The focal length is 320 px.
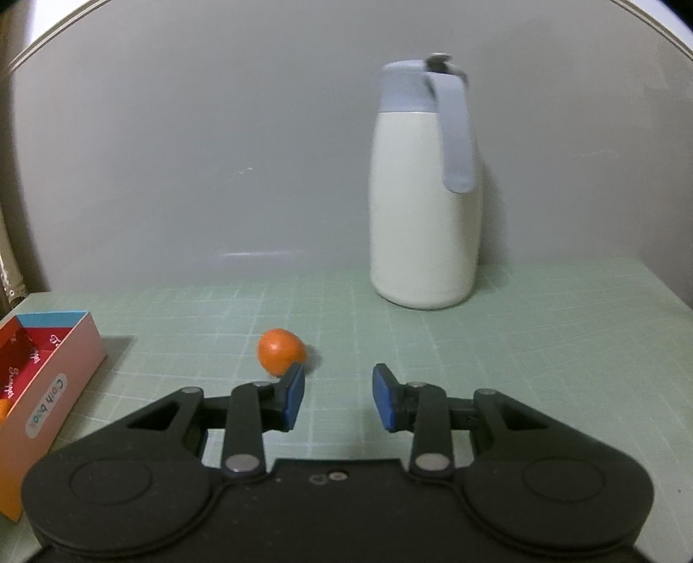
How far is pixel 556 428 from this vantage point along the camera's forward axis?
0.060 m

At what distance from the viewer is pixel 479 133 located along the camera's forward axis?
37.0cm

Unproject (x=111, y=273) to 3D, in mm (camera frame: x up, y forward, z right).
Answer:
(38, 492, -423)

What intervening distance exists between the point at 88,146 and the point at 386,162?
1.627 feet

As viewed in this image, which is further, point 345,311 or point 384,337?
point 345,311

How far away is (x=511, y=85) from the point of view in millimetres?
332

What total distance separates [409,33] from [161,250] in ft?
1.624

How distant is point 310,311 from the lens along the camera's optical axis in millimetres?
360

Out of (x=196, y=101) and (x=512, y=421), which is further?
(x=196, y=101)

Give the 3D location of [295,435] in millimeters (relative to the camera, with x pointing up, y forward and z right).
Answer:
(-102, 214, -31)

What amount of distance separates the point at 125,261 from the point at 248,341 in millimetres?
348

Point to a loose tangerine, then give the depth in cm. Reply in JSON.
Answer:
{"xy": [281, 351], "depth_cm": 25.1}

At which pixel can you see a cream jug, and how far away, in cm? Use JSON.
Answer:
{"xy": [426, 195], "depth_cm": 28.5}

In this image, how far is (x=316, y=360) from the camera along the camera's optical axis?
0.940 feet

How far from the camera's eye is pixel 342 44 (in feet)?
1.069

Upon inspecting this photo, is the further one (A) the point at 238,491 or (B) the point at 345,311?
(B) the point at 345,311

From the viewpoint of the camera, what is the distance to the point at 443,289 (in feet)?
1.086

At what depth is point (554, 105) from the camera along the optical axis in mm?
335

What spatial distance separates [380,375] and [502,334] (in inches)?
9.12
